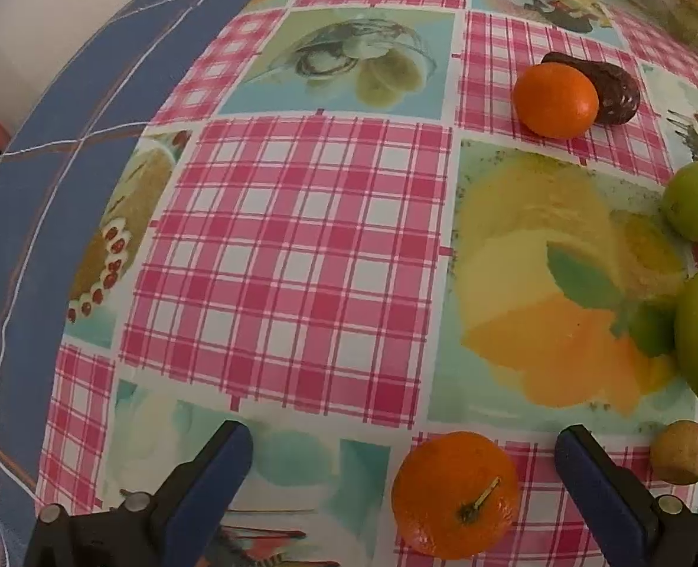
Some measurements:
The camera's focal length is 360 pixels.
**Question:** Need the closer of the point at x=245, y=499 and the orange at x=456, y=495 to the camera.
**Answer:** The orange at x=456, y=495.

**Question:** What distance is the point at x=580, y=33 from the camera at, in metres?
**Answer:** 0.168 metres.

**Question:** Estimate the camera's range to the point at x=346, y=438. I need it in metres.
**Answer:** 0.106 metres.

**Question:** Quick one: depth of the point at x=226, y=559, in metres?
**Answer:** 0.093 metres.

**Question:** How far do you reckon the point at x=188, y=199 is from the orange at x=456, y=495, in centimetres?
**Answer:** 15.3 centimetres.

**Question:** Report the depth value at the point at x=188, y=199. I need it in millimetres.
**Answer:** 150 millimetres.

